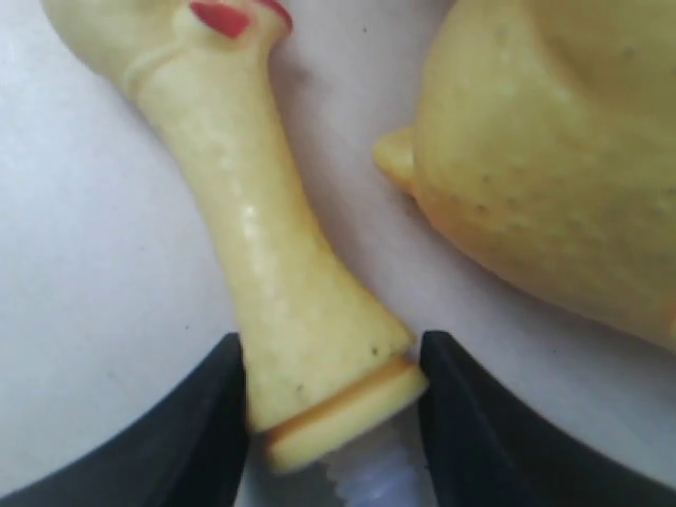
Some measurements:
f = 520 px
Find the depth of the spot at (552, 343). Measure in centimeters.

It's about 13.7 centimeters away.

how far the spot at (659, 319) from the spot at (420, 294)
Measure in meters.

That's roughly 0.055 meters.

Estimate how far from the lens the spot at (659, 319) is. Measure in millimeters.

I'd estimate 98 millimeters.

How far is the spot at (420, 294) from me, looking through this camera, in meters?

The camera is 0.137 meters from the spot at (420, 294).

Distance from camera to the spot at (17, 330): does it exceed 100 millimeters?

Yes.

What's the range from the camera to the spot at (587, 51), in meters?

Roughly 0.077 meters from the viewpoint.

